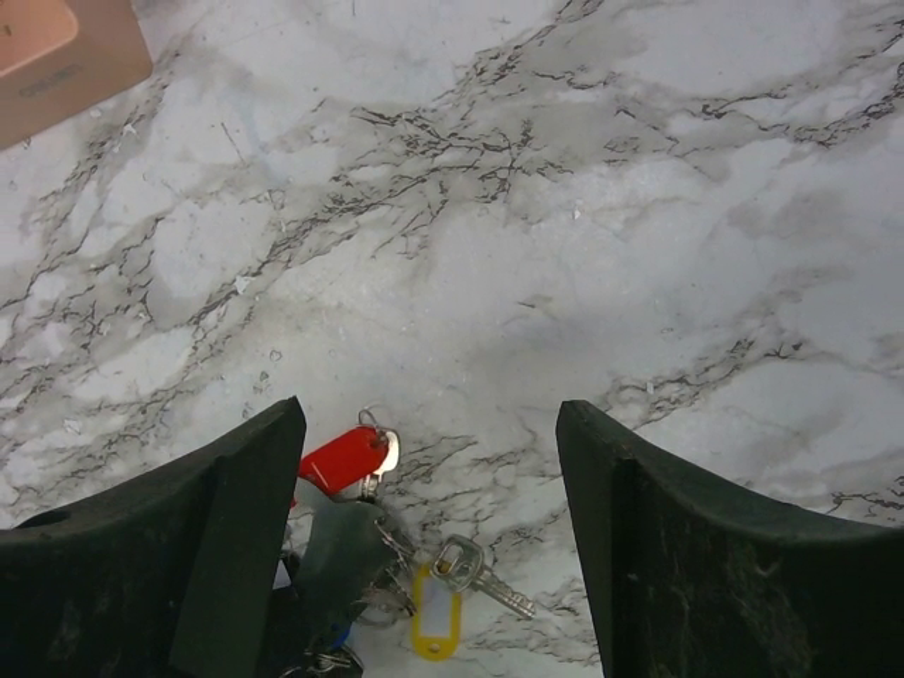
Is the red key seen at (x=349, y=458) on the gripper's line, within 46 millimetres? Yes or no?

no

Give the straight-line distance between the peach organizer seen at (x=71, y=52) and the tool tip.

21.4 centimetres.

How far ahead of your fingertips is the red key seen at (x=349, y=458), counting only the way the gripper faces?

Around 4.1 centimetres to go.

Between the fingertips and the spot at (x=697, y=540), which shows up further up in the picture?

In the picture, the fingertips appear further up.

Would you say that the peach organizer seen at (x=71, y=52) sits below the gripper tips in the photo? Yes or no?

No.

